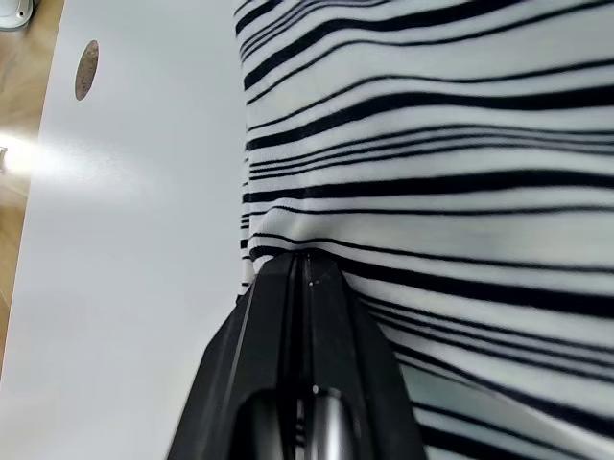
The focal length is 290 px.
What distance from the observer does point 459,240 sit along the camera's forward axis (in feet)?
0.233

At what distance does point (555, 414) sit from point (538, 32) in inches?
3.70

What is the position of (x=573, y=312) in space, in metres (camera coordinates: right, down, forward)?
(0.059, 0.015, 0.065)

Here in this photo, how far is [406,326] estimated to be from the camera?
7.7 cm

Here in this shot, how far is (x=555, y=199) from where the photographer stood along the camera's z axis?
6.7 centimetres

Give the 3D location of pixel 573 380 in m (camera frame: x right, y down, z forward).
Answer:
(0.059, 0.030, 0.064)

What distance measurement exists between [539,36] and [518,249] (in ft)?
0.183

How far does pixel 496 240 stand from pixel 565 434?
0.046 m

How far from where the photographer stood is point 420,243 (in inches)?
2.92

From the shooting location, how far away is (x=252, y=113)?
0.351 feet

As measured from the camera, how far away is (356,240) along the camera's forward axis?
8.3 cm

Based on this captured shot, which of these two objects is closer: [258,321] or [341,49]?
[258,321]

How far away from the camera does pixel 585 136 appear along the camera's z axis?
67 millimetres

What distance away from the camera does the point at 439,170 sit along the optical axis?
71 mm

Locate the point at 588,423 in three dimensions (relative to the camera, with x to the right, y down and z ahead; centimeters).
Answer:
(6.1, 3.9, 6.2)

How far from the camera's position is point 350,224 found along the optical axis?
83mm

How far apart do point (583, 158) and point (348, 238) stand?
0.186 ft

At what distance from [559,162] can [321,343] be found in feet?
0.224

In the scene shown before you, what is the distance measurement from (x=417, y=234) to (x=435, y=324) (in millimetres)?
23
